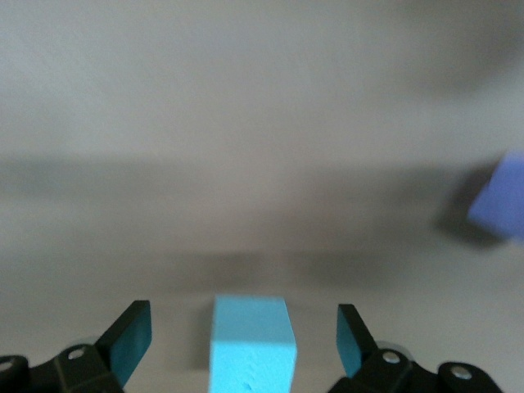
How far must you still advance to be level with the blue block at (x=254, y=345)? Still 46 mm.
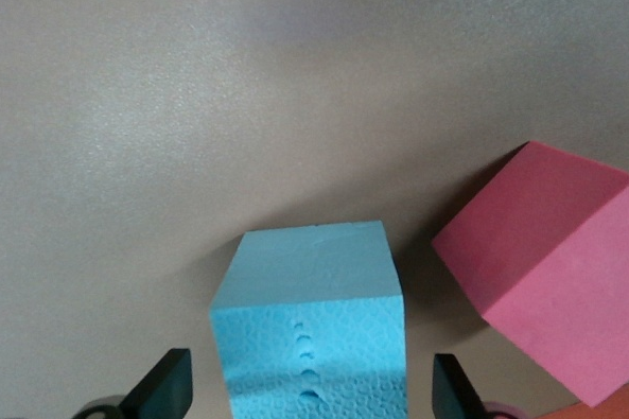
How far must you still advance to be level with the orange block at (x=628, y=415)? Still 39 mm.
